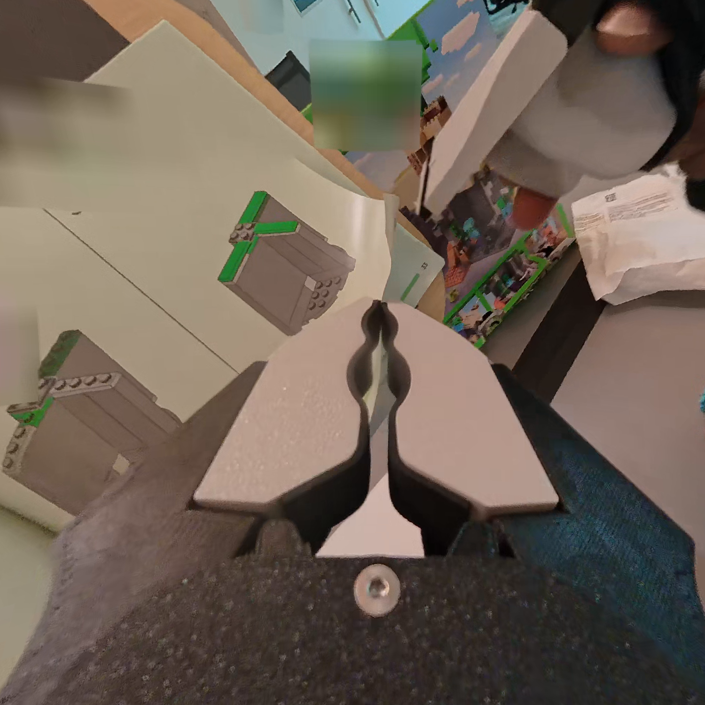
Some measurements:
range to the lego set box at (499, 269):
365mm
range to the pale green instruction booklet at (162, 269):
169mm
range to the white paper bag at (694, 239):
288mm
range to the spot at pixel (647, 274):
287mm
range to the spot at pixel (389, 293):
198mm
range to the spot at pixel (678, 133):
102mm
